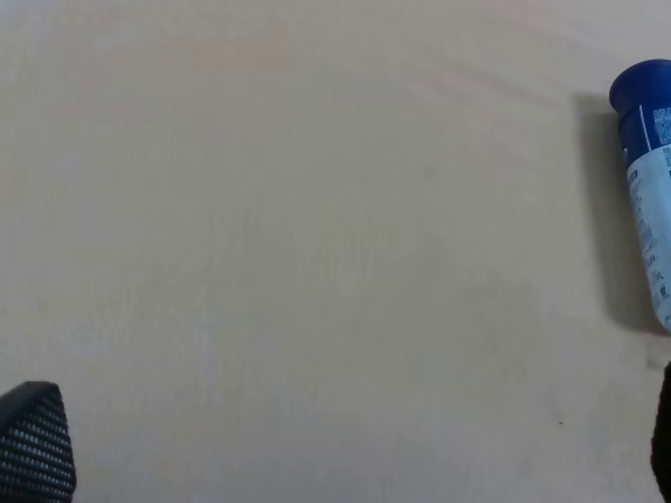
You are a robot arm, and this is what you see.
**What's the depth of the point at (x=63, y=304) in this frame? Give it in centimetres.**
39.7 centimetres, roughly.

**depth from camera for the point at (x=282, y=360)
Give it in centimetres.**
The depth is 38.1 centimetres.

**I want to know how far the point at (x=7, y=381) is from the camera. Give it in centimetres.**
Around 37.2 centimetres.

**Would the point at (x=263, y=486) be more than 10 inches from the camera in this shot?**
yes

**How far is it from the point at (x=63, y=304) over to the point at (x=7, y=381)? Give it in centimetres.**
Somewhere around 4.9 centimetres.

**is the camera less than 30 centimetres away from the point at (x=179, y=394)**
no

